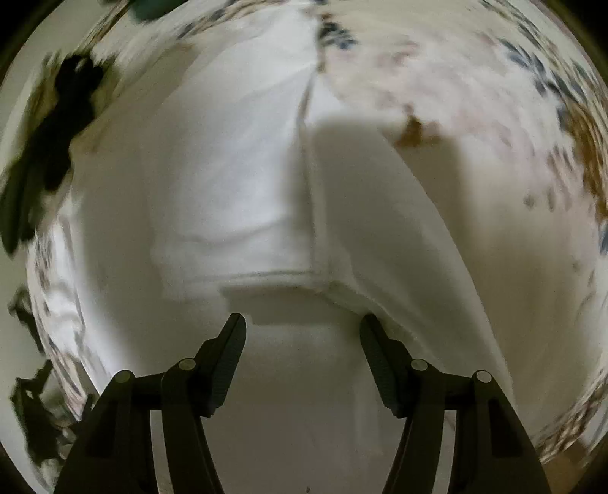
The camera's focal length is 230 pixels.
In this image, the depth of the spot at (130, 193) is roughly 118 mm.
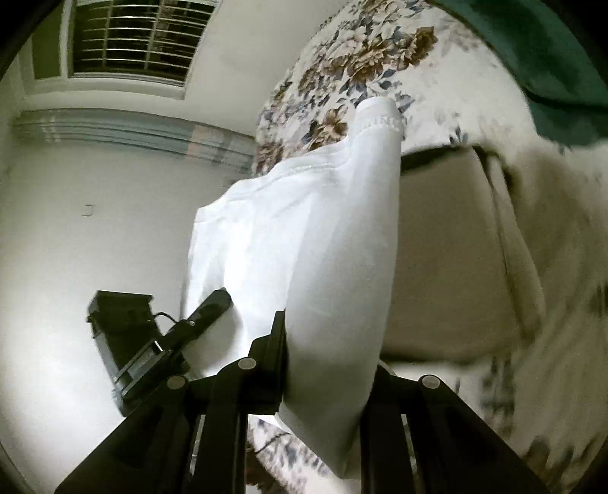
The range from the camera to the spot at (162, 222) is 1539 mm.
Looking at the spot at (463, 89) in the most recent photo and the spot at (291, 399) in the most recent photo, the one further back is the spot at (463, 89) in the most recent photo.
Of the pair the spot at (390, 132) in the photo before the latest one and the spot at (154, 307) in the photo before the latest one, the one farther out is the spot at (154, 307) in the photo before the latest one.
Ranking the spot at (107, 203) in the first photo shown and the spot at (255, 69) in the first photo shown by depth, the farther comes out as the spot at (107, 203) in the first photo shown.
